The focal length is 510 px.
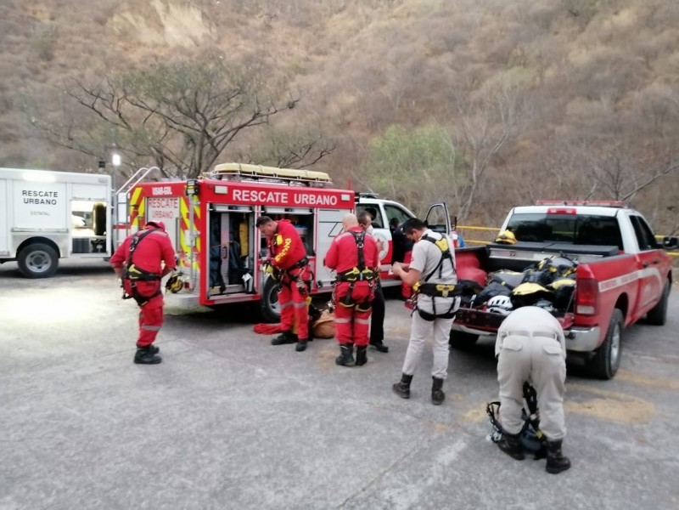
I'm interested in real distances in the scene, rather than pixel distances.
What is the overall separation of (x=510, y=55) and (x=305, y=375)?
3562cm

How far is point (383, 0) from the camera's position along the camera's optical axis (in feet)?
196

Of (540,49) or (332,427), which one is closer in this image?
(332,427)

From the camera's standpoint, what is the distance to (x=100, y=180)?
11.7m

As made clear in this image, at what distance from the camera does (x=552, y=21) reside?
37.3m

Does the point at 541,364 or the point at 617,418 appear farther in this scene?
the point at 617,418

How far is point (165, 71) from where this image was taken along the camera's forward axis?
744 inches

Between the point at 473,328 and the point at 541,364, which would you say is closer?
the point at 541,364

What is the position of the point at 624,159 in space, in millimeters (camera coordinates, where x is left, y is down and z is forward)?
(-9393, -3150, 16672)

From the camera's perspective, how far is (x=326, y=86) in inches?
1566

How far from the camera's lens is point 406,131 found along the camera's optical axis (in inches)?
1072

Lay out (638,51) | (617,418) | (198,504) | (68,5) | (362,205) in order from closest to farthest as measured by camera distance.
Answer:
1. (198,504)
2. (617,418)
3. (362,205)
4. (638,51)
5. (68,5)

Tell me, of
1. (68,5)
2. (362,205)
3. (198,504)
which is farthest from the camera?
(68,5)

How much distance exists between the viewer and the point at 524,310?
11.1 feet

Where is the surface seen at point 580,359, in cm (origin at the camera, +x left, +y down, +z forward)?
(-259, 112, 542)

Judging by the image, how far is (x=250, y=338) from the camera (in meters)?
6.32

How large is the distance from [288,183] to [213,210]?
1523 mm

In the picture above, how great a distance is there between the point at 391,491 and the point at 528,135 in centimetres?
2660

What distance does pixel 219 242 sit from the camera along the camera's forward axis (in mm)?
6816

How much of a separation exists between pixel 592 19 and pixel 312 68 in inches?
974

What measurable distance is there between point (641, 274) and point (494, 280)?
172 centimetres

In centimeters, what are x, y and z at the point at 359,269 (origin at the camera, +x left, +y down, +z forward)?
(-21, 15, 527)

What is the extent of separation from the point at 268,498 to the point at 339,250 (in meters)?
2.90
